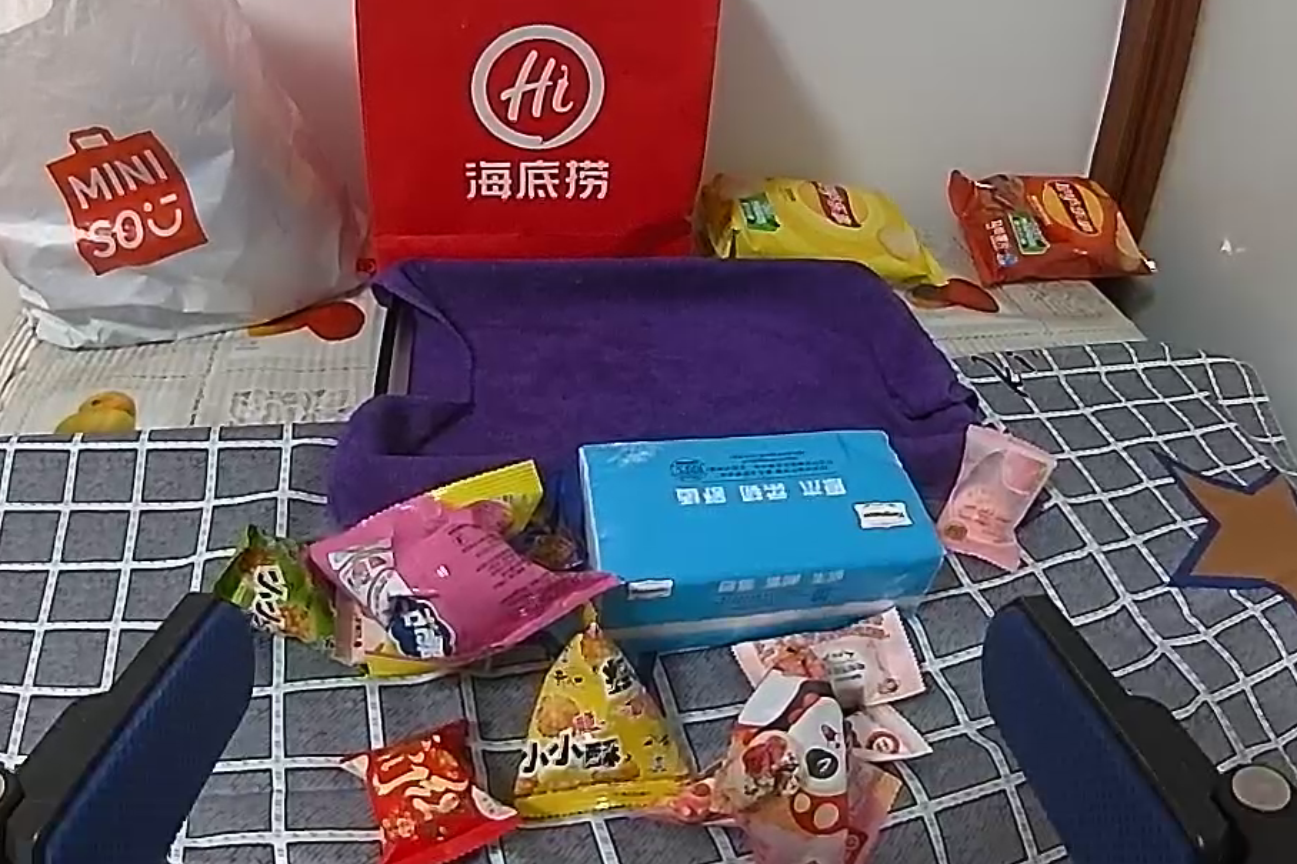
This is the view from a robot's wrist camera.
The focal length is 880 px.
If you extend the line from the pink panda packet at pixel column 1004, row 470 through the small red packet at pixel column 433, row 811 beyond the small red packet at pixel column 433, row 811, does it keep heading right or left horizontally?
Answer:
Left
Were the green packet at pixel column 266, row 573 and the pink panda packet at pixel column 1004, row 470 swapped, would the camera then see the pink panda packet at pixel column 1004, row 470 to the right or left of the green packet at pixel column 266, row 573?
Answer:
Left
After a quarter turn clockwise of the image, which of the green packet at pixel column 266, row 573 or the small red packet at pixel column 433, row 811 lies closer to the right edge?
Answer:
The green packet
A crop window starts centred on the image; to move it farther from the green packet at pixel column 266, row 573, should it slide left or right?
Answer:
Right
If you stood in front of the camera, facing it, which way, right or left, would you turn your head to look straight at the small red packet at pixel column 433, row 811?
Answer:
Right
